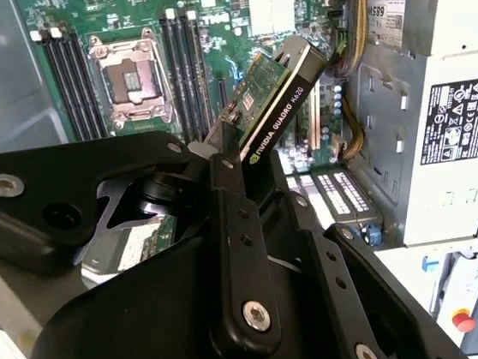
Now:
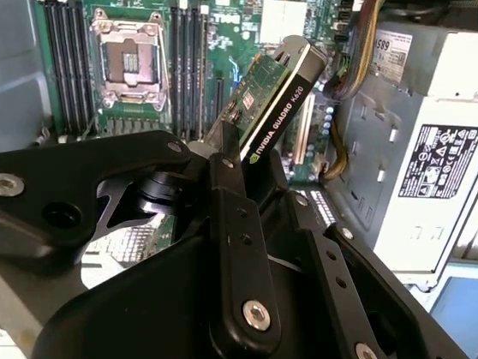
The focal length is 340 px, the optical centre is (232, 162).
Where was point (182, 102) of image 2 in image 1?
[189, 109]
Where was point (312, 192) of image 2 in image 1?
[335, 174]
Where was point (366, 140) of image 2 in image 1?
[379, 113]
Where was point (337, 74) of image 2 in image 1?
[337, 50]
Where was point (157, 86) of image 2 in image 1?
[161, 98]
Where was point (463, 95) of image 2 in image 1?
[470, 47]
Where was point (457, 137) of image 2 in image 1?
[472, 92]
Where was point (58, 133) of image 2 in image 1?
hidden
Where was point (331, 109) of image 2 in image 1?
[338, 87]
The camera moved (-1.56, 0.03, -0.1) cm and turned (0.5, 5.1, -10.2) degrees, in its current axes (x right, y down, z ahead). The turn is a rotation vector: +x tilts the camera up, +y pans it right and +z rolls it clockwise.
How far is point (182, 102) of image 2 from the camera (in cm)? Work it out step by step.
Same point in image 1: (189, 109)
Lens distortion: small
Without the rotation = (189, 109) rotated by (-0.5, -5.1, 10.2) degrees = (168, 102)
Parallax in x = 168 - 182 = -14 px
Pixels from centre = 168 - 232 = -64 px
Depth = (focal length * move right - pixels from centre * move ahead) / parallax = (340 * (-1.56) - (-64) * (-0.1)) / (-14) = (-530.4 - 6.4) / (-14) = -536.8 / (-14) = 38.3 cm
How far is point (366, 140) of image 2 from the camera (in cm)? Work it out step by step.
Same point in image 1: (379, 113)
Lens distortion: small
Without the rotation = (379, 113) rotated by (-0.5, -5.1, 10.2) degrees = (350, 141)
Parallax in x = 350 - 366 = -16 px
Pixels from centre = 350 - 232 = 118 px
Depth = (focal length * move right - pixels from centre * move ahead) / parallax = (340 * (-1.56) - 118 * (-0.1)) / (-16) = (-530.4 - (-11.8)) / (-16) = -518.6 / (-16) = 32.4 cm
